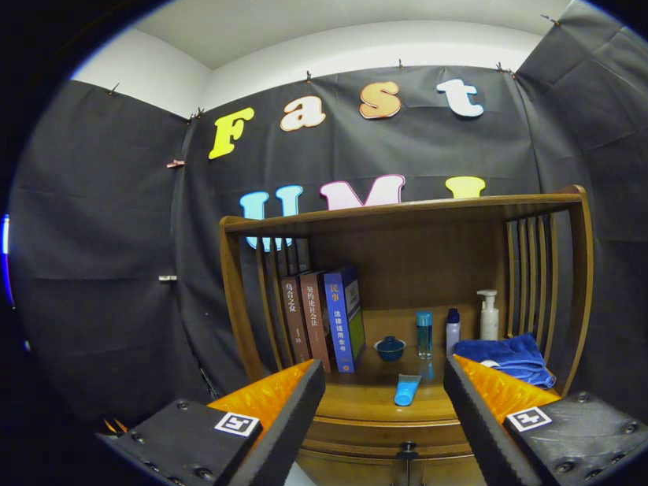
more distant of point (327, 425) / point (482, 231) ... point (482, 231)
farthest of point (283, 281) and point (293, 377) ... point (283, 281)
point (361, 369) distance from viewpoint ... 20.3 inches
